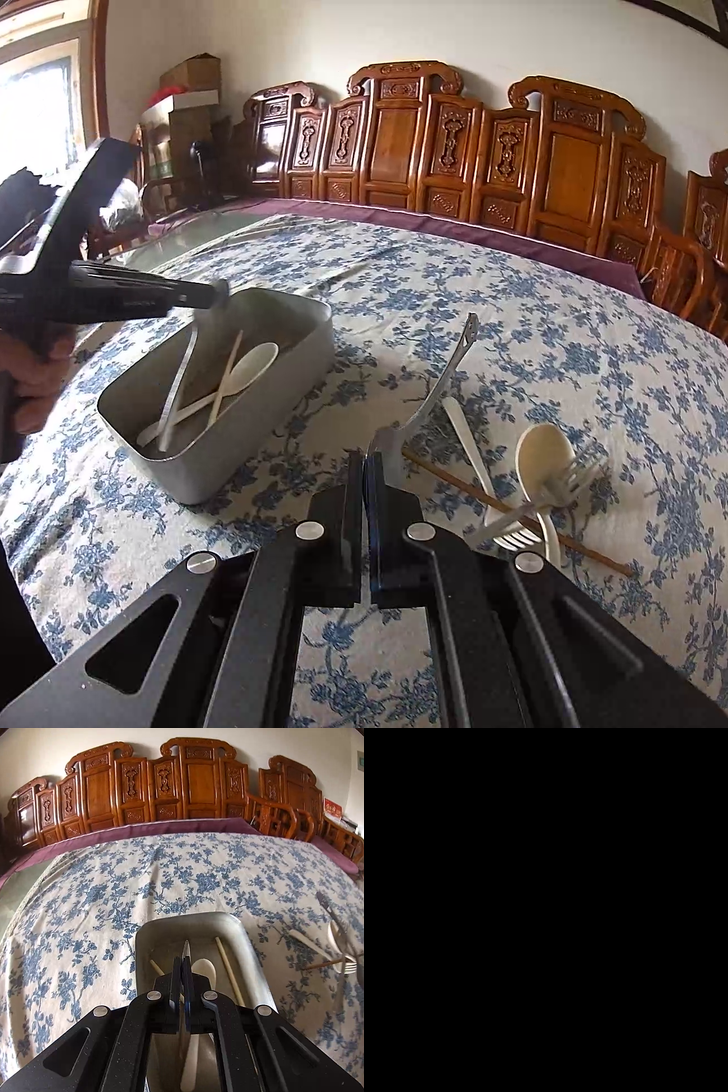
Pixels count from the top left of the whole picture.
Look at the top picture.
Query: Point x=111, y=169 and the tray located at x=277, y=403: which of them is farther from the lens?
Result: The tray located at x=277, y=403.
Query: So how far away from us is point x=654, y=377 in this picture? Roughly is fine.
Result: 31 cm.
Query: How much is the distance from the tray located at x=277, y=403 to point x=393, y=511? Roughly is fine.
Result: 19 cm.
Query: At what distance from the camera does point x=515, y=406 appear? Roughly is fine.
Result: 29 cm.
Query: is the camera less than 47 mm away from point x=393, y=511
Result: No.
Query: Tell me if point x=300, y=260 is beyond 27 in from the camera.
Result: No.
